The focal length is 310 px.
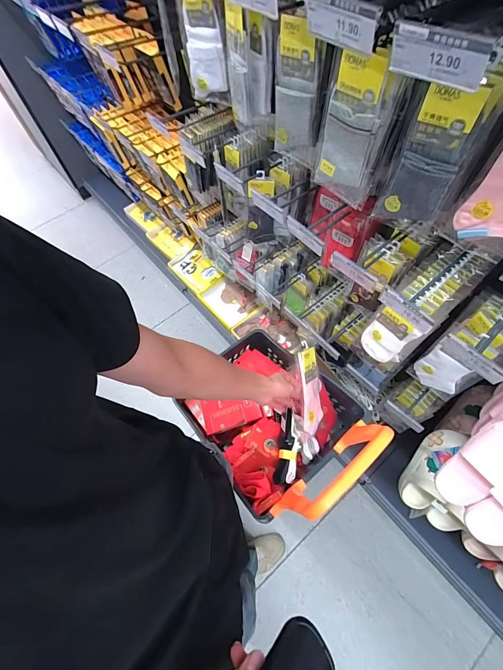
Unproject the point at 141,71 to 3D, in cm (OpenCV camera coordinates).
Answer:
(-37.4, -89.1, 105.2)

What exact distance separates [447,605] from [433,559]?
0.457 feet

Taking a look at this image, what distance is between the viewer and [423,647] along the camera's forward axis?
1.01 m

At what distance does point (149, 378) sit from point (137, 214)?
1.75 meters

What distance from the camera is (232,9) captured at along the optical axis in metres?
0.55

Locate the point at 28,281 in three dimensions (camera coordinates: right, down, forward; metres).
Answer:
(-0.150, -0.036, 0.207)

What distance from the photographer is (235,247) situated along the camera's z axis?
1.10 m

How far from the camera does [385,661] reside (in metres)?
1.01

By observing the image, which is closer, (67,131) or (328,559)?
(328,559)

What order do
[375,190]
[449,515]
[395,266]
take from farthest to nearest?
[449,515], [395,266], [375,190]

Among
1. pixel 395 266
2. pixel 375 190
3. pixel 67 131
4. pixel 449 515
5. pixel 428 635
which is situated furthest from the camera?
pixel 67 131

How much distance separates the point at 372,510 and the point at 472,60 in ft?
4.37

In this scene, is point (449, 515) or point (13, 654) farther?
point (449, 515)

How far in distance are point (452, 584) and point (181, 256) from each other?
1.76 metres

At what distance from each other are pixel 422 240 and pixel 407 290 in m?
0.15

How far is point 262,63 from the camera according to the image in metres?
0.61

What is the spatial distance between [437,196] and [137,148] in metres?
1.14

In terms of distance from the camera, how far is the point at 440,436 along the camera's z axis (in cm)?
85.3

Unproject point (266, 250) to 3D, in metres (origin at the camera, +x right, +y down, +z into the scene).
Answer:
(0.055, -0.309, 1.142)

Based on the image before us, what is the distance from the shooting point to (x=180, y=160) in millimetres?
1134

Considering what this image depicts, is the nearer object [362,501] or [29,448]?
[29,448]

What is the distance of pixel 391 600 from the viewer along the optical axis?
1075 mm

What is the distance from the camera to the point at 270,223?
38.54 inches
